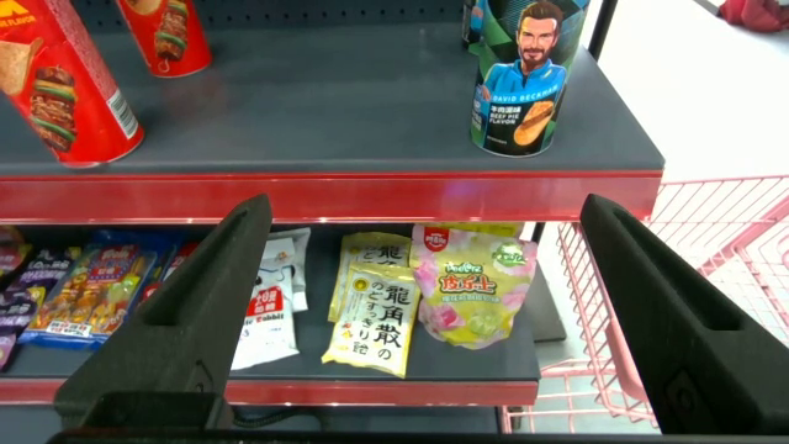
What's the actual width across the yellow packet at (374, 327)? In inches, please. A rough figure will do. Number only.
5
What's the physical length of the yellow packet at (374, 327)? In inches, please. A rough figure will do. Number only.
7
